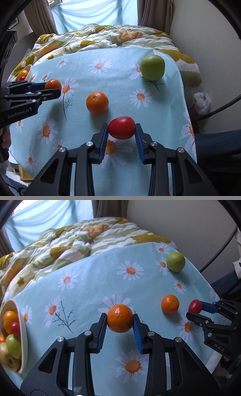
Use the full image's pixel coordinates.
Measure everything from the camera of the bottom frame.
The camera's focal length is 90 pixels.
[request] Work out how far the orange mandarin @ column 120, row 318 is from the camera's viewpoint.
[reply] 10cm.
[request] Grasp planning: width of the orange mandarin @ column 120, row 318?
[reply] 3cm.
